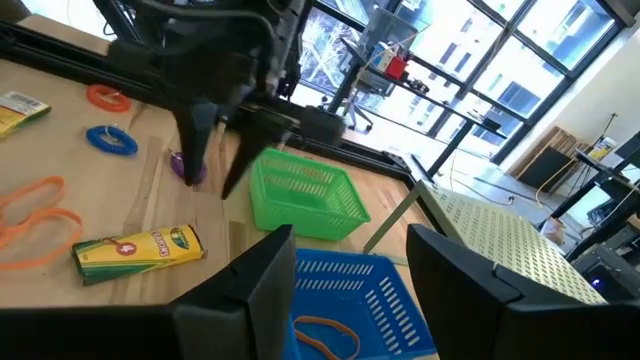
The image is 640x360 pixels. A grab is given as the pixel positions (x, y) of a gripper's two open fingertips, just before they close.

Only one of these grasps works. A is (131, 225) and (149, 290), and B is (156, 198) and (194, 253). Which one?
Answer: A

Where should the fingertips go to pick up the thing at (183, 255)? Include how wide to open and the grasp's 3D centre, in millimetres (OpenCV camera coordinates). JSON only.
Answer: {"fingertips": [[133, 231], [154, 279]], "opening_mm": 57, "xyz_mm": [-167, 69, 293]}

